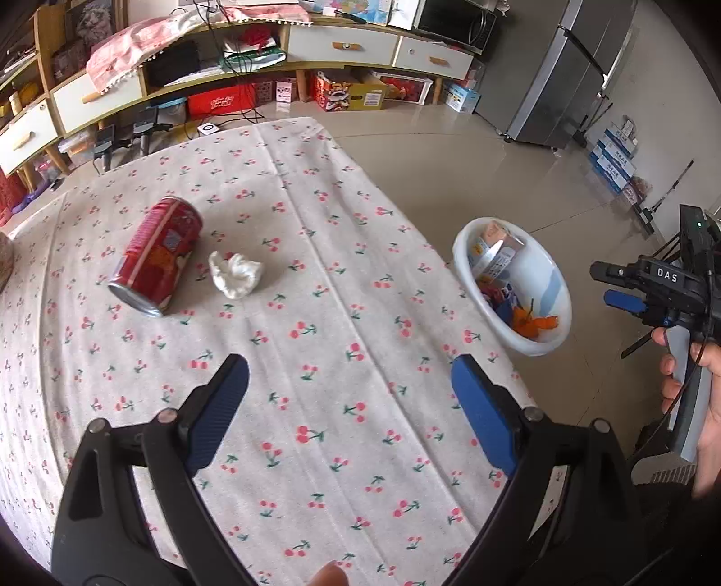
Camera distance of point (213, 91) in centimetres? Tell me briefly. Around 79.1 cm.
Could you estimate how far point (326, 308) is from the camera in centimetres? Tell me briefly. Estimated at 21.1 cm.
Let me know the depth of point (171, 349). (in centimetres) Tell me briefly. Roughly 17.2 cm from the viewpoint.
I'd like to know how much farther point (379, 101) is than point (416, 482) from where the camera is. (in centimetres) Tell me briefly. Approximately 87.9 cm.
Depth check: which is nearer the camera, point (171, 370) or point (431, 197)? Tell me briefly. Point (171, 370) is nearer.
